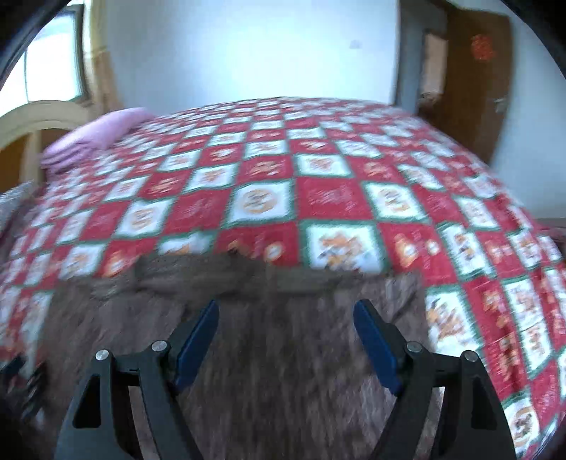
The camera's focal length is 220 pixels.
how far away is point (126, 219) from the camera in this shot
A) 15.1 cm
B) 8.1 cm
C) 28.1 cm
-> C
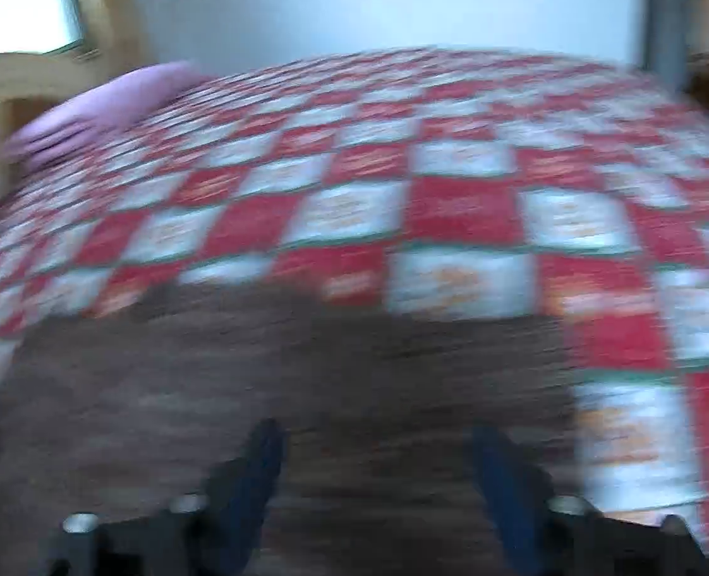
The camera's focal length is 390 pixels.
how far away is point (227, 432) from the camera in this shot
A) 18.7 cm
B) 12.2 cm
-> A
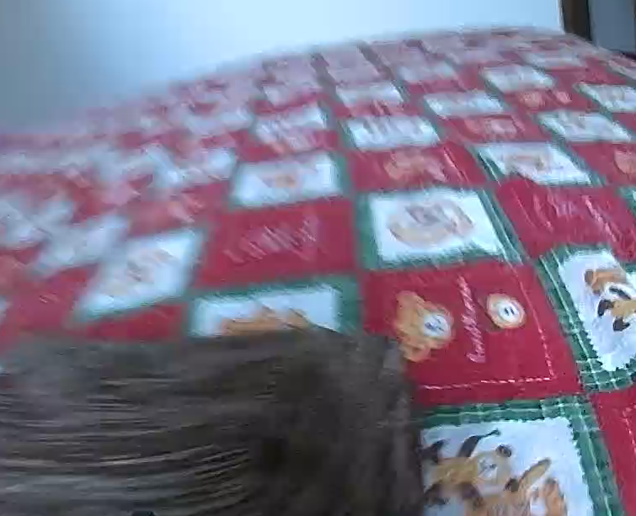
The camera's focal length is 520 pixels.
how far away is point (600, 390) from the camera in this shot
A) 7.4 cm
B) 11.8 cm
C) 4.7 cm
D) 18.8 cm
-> D
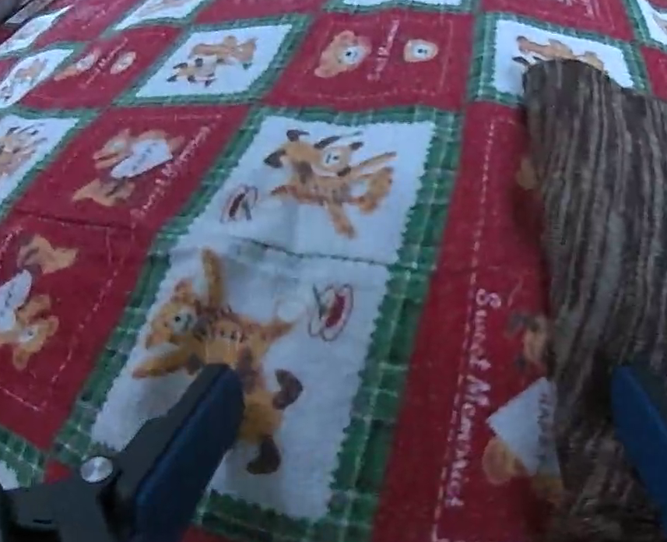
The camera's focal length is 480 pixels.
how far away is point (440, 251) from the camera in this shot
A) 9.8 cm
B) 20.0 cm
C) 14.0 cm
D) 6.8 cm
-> C
